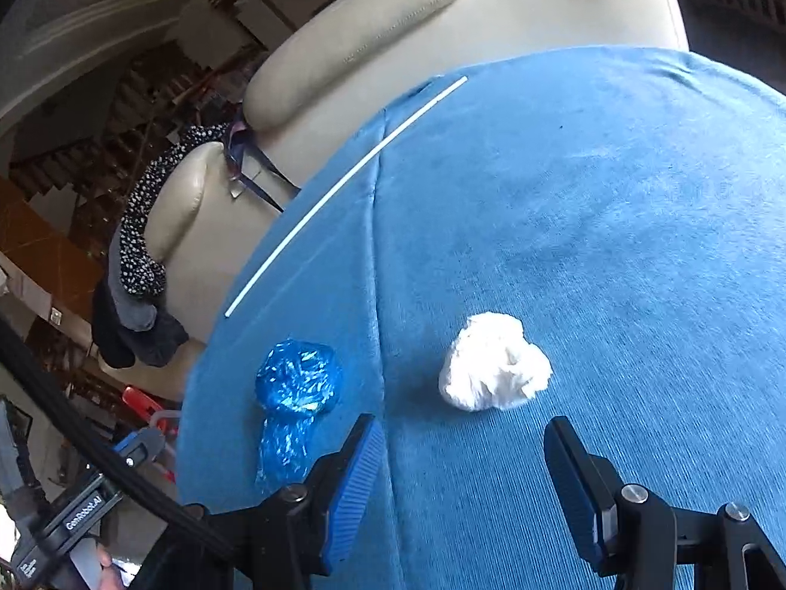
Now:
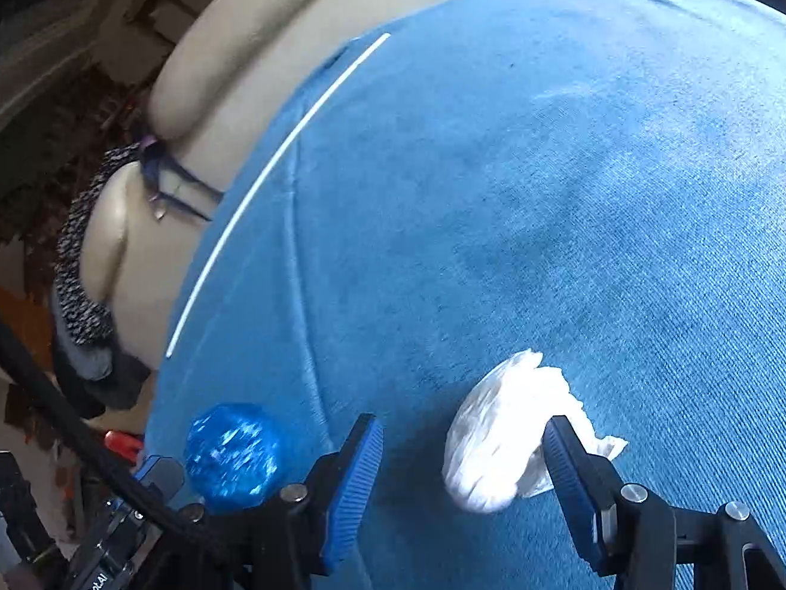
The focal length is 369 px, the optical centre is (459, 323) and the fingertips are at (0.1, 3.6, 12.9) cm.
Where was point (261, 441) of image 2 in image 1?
[328, 367]
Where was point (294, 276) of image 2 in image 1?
[369, 262]
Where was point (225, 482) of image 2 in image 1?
[292, 392]
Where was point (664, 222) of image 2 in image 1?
[640, 248]
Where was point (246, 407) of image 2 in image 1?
[317, 345]
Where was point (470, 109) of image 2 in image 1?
[525, 155]
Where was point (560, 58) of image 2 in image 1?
[595, 126]
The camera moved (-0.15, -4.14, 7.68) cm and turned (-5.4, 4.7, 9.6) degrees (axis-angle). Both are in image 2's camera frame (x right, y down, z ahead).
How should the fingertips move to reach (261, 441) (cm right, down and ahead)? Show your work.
Match in image 1: (328, 367)
Lens distortion: too large to triangulate
Estimated depth ≈ 18.5 cm
Right of the camera ≈ -11.6 cm
Down from the camera ≈ 6.9 cm
Offset = (right, down, depth) − fingertips = (-11.6, 6.9, 18.5) − (0.1, 3.6, 12.9) = (-11.7, 3.3, 5.6) cm
Would closing now pinch that exact spot? no
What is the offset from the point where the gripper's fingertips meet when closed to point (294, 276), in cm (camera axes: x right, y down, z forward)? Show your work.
Match in image 1: (369, 262)
Lens distortion: small
With the camera's turn undone = (369, 262) rotated by (5.4, -4.7, -9.6) degrees = (322, 243)
Disparity in y = 243 − 276 = -33 px
Pixels from centre = 243 − 323 = -80 px
Depth = (focal length × move down − pixels from centre × move ahead) ÷ disparity = (369 × (-4.14) − (-80) × 7.68) ÷ (-33) = (-1527.66 − (-614.4)) ÷ (-33) = -913.26 ÷ (-33) = 27.7 cm
Right of the camera ≈ -13.5 cm
Down from the camera ≈ -3.8 cm
Offset = (right, down, depth) − fingertips = (-13.5, -3.8, 27.7) − (0.1, 3.6, 12.9) = (-13.6, -7.4, 14.8) cm
Would closing now pinch that exact spot? no
